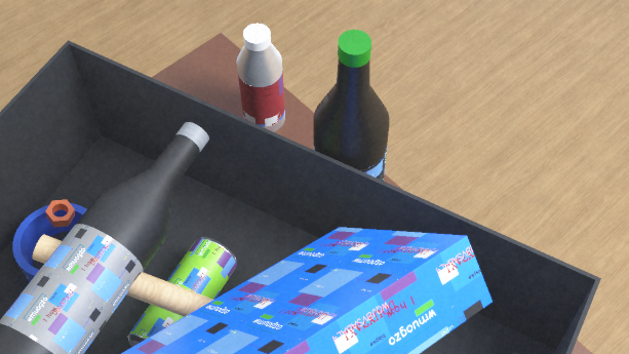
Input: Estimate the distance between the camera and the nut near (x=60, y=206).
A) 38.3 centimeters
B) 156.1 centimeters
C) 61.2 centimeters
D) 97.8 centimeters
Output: D) 97.8 centimeters
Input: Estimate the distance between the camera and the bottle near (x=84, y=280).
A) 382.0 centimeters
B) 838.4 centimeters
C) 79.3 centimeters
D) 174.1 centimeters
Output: C) 79.3 centimeters
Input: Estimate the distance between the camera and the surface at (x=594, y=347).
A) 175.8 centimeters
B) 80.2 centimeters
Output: A) 175.8 centimeters
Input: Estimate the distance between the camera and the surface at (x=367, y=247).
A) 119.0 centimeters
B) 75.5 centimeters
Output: B) 75.5 centimeters
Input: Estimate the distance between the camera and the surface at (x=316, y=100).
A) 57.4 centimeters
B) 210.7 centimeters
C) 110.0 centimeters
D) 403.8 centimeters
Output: B) 210.7 centimeters
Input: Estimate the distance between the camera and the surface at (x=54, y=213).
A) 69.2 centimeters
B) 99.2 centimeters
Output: B) 99.2 centimeters
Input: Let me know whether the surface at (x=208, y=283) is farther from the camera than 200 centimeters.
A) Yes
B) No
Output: B) No
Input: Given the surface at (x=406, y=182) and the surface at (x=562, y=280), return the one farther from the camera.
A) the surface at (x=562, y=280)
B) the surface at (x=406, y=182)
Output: B) the surface at (x=406, y=182)
